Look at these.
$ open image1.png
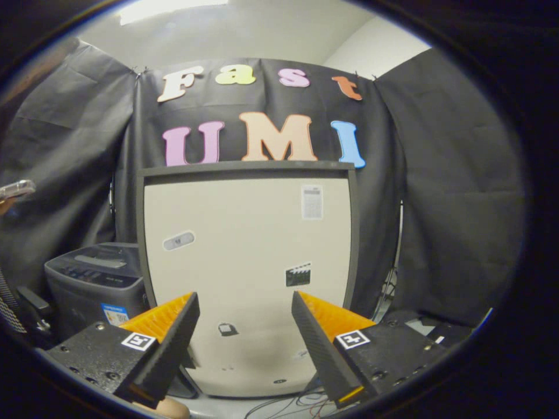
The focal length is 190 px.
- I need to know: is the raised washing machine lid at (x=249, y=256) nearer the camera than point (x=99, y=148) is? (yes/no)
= Yes.
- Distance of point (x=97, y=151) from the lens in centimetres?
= 40.9
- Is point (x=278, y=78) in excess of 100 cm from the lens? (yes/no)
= No.
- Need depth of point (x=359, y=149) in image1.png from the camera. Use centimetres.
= 62.5
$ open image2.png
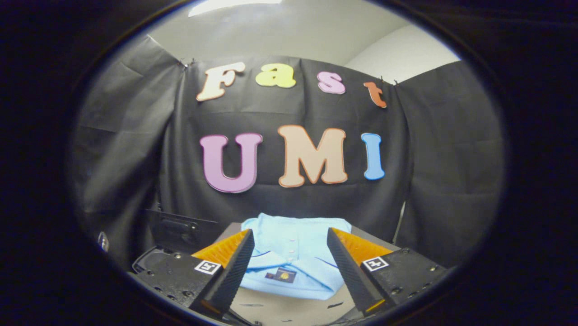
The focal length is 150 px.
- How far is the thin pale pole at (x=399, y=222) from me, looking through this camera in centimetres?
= 81.1
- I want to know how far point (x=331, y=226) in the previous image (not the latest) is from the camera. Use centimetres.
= 25.5
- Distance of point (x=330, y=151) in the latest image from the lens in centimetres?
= 66.2
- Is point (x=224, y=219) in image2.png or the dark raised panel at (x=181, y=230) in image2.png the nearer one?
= dark raised panel at (x=181, y=230) in image2.png
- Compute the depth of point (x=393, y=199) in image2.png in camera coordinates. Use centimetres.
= 73.3
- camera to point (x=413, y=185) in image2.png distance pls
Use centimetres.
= 79.6
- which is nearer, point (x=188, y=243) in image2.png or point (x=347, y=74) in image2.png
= point (x=188, y=243) in image2.png
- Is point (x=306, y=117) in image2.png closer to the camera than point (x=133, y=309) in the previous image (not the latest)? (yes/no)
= No.
